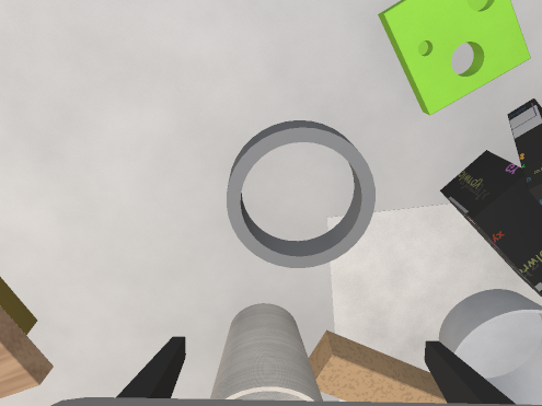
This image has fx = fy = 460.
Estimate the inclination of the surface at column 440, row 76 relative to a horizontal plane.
0°
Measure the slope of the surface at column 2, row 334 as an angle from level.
78°
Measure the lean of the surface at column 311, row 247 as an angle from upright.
0°
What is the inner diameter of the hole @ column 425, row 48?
0.3 inches
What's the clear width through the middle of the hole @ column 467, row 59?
0.8 inches
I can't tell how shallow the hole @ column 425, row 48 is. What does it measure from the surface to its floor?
0.3 inches
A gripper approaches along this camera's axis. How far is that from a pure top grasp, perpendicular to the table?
20°
